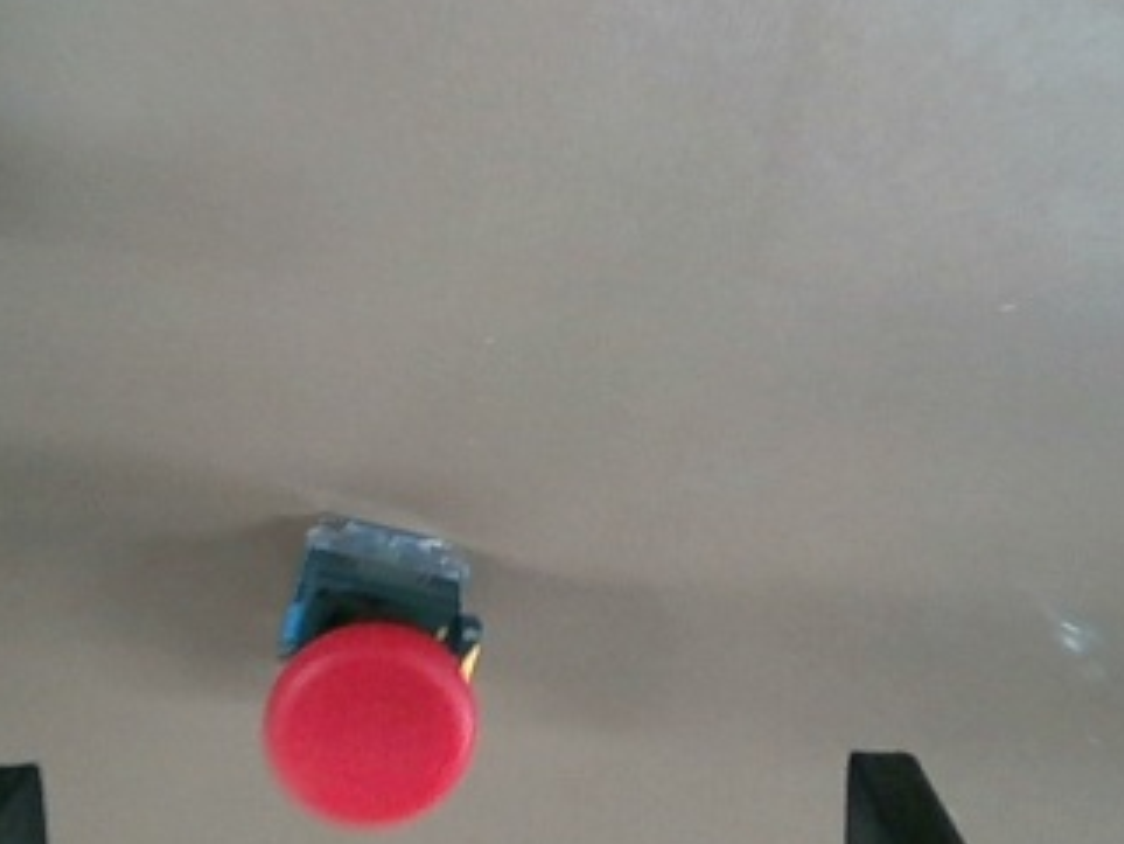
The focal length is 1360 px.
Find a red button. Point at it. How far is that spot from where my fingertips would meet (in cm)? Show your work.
Where the fingertips would meet: pixel (454, 791), depth ≈ 16.4 cm
Red button: pixel (369, 716), depth ≈ 24.7 cm
Forward = object depth − fingertip depth = 24.7 − 16.4 = 8.3 cm
Right of the fingertips ≈ -2.1 cm
Down from the fingertips ≈ 1.8 cm
Distance = √(forward² + right² + down²) = √(8.3² + (-2.1)² + 1.8²) = 8.7 cm
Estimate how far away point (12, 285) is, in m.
0.298
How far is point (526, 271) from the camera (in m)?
0.311
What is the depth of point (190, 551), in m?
0.311
